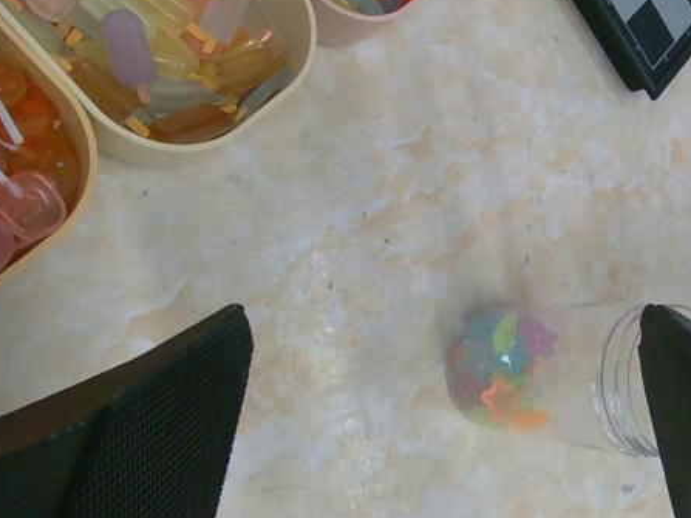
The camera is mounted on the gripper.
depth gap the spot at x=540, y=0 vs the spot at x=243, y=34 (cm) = 10.9
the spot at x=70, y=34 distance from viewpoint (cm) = 25.8
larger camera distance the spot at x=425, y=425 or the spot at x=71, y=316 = spot at x=425, y=425
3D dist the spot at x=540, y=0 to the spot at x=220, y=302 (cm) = 26.7
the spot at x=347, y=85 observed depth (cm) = 33.6
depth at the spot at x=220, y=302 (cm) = 30.1
